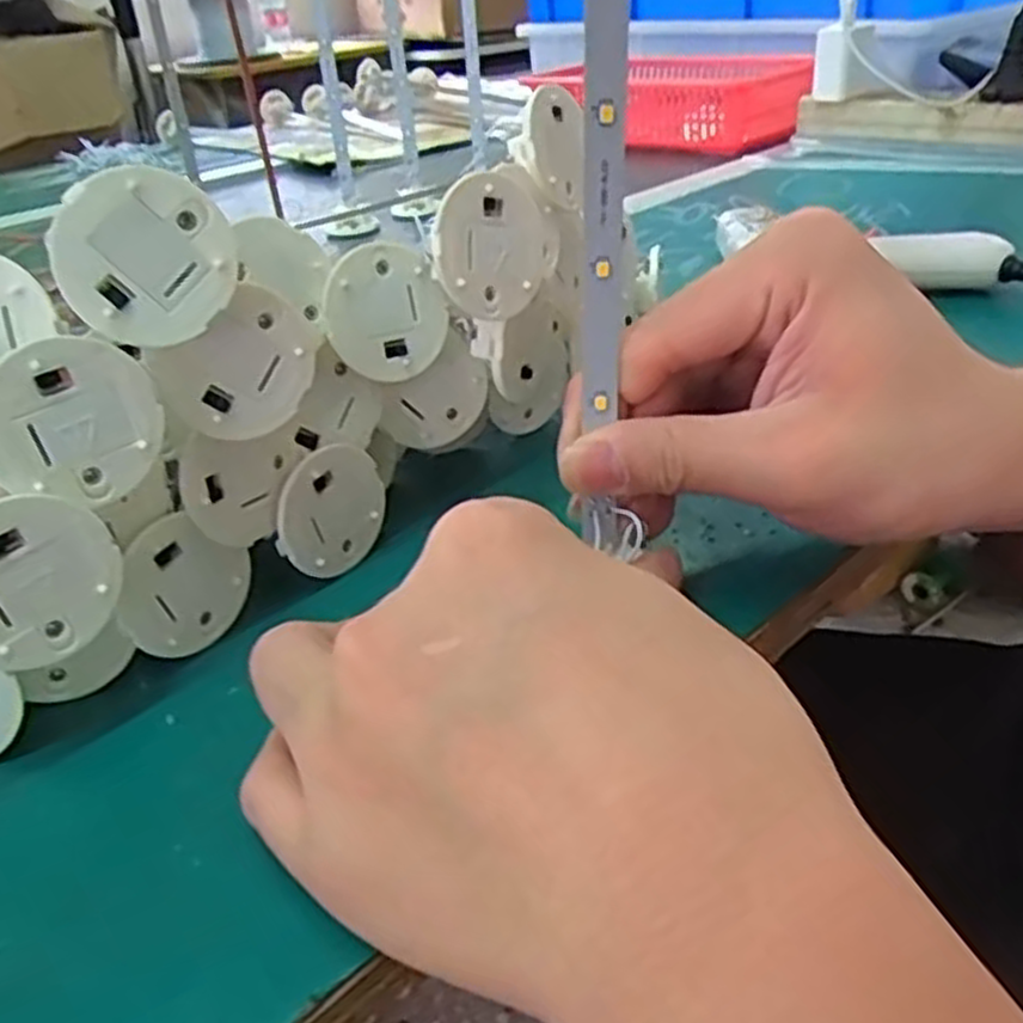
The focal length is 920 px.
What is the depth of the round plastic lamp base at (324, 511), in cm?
26.9
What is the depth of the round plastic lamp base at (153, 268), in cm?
20.8
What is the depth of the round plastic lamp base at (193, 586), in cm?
24.3
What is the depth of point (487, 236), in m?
0.25
